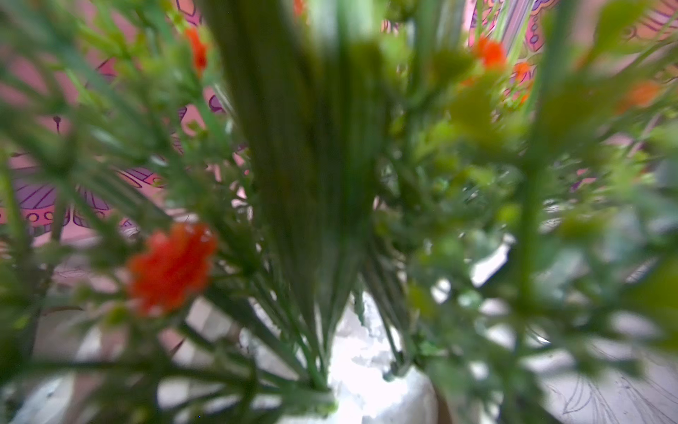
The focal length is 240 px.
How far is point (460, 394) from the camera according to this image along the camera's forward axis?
0.050 meters

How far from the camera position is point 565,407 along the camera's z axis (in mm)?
198

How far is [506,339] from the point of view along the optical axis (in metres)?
0.050

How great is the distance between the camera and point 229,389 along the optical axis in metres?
0.064

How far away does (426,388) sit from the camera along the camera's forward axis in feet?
0.231

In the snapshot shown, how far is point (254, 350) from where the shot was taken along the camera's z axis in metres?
0.085

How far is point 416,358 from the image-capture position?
0.268 ft

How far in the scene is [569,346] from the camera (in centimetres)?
4.7

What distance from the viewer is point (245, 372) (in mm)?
75
